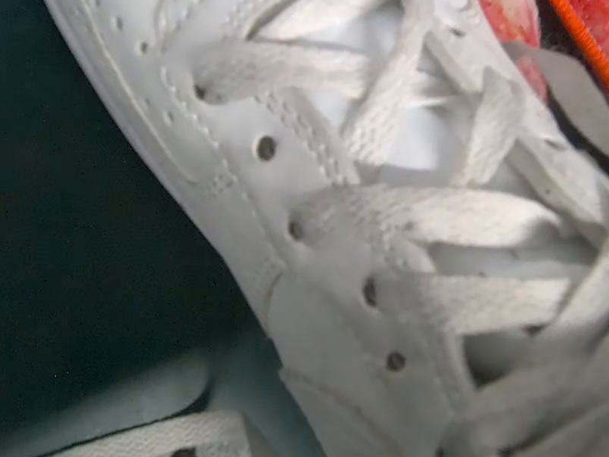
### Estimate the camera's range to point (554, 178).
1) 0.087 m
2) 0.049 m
1)

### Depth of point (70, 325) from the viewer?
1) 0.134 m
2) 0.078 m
1)

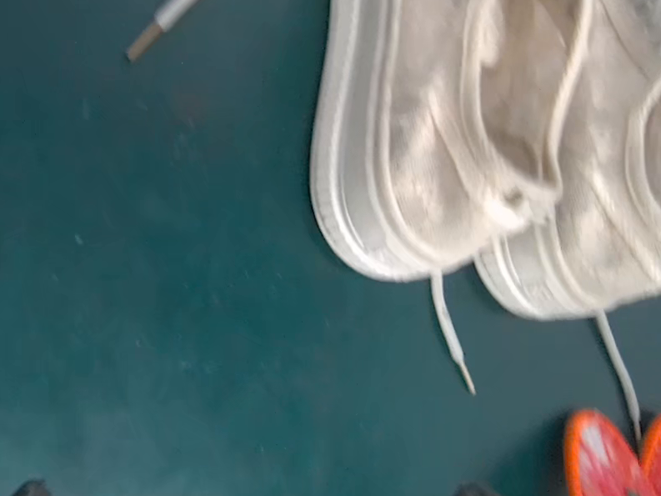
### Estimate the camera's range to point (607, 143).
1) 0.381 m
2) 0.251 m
2)

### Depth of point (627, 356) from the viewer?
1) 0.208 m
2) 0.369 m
2)

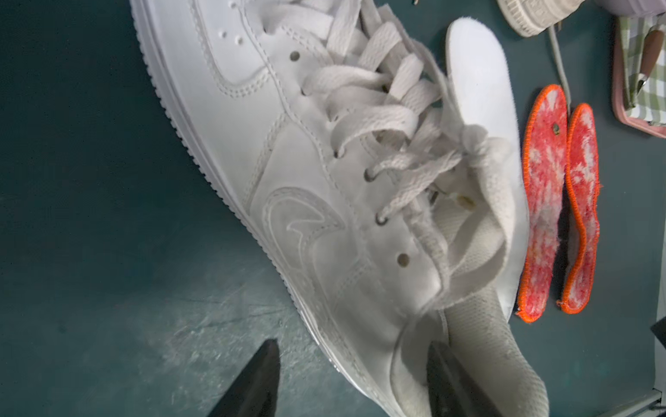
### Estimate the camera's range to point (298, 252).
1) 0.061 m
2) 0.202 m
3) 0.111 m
3)

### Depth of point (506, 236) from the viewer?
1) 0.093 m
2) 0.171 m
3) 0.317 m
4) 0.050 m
1)

